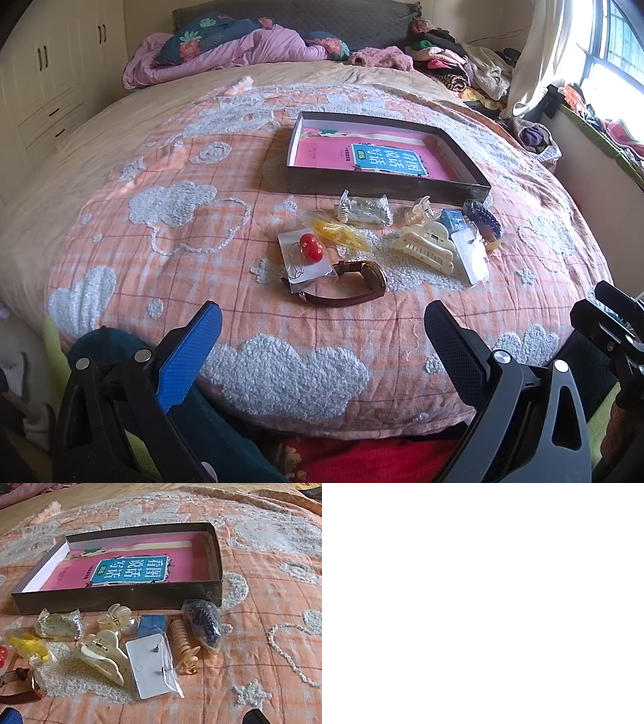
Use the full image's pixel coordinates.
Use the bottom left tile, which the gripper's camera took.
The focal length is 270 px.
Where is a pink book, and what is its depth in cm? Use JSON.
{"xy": [131, 570], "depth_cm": 42.8}
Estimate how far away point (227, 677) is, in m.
0.254
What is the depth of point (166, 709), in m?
0.243
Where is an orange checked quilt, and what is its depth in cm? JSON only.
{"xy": [289, 621], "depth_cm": 28.2}
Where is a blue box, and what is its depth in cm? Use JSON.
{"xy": [152, 625], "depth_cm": 30.0}
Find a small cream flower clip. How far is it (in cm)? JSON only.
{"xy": [116, 617], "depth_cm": 31.5}
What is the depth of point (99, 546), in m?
0.533
